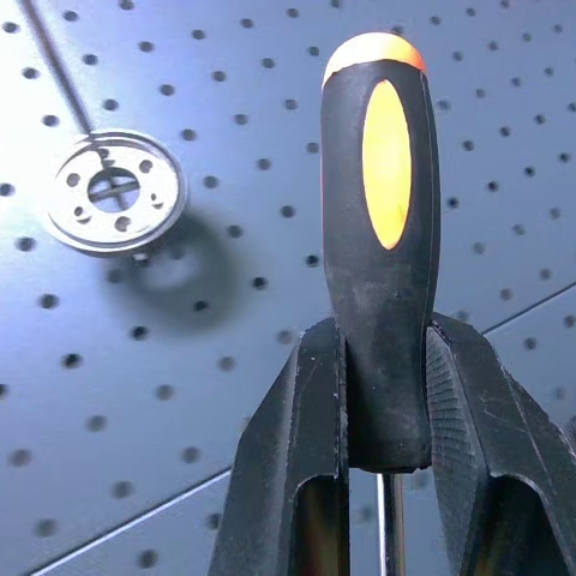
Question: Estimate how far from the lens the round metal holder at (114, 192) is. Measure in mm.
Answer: 180

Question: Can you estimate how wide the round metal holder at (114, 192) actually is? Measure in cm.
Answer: 4.7

